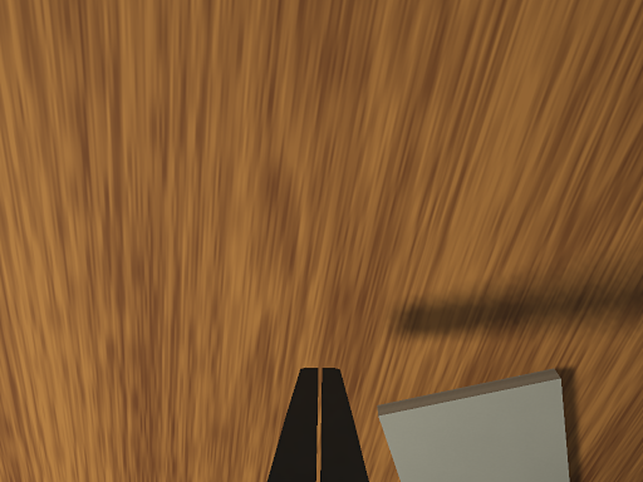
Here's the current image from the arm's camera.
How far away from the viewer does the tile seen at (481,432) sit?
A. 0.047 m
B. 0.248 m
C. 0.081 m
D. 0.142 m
D
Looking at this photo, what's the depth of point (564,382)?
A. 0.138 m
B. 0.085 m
A
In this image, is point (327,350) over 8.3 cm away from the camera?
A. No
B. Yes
B
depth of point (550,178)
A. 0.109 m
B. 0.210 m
A
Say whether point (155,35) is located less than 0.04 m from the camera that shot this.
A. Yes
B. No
B
